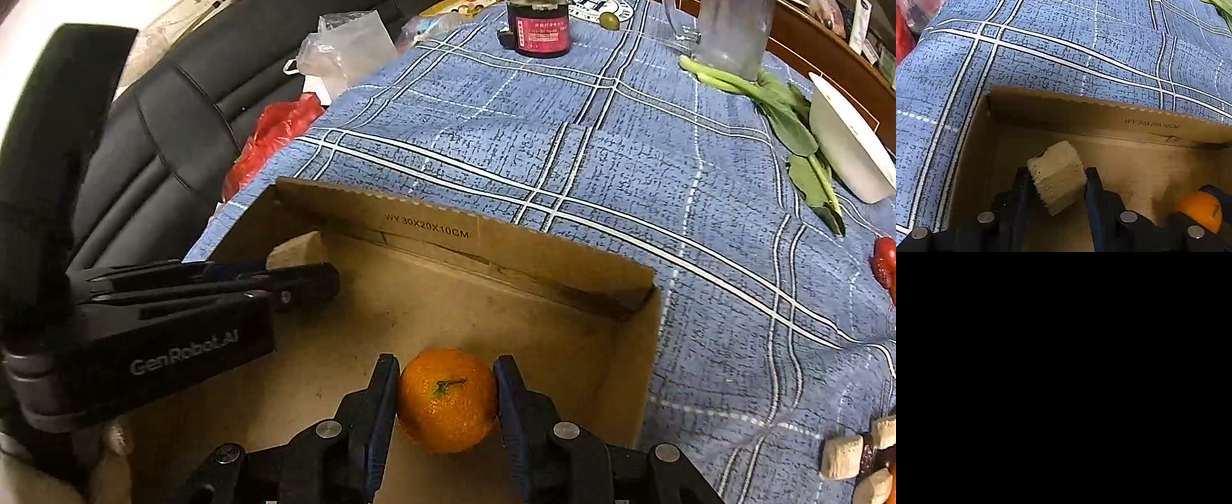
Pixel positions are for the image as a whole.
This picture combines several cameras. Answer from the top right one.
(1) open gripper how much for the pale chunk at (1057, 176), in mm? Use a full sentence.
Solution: Edge to edge, the pale chunk at (1057, 176) spans 27 mm.
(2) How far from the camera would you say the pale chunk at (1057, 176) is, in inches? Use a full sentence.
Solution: The pale chunk at (1057, 176) sits 4.2 in from the camera.
